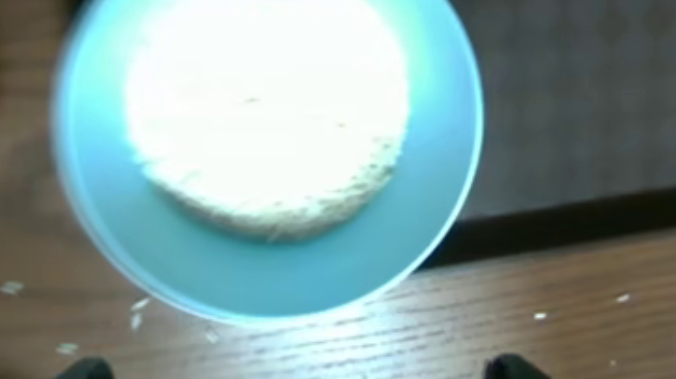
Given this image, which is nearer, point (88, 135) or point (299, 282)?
point (88, 135)

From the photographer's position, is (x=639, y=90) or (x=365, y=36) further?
(x=639, y=90)

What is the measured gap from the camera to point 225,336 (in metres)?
0.243

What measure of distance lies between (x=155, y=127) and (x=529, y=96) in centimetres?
13.4

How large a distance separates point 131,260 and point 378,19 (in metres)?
0.104

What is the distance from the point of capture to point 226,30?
185mm

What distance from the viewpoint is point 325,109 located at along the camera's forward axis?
0.674ft

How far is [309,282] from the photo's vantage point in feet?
0.660

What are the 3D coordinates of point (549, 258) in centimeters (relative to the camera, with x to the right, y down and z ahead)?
(8.5, 2.8, 25.1)

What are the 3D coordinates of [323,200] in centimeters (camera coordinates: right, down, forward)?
(-0.5, 0.4, 21.7)

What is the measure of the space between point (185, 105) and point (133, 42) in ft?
0.092

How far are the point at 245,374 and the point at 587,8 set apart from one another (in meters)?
0.191

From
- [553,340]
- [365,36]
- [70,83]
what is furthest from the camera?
[553,340]

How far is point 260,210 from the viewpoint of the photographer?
21.7 centimetres

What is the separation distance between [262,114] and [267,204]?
0.107ft

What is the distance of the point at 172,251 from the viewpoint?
0.636 ft

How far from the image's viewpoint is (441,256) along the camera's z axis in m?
0.238

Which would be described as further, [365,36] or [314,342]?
[314,342]

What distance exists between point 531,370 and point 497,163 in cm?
15.3

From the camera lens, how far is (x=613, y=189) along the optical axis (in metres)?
0.243

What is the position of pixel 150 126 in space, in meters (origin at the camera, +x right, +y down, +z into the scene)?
(-0.061, -0.021, 0.193)

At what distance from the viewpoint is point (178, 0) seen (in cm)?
17.5

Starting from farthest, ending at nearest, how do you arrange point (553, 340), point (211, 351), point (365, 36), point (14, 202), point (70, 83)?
point (553, 340) > point (211, 351) > point (14, 202) > point (365, 36) > point (70, 83)
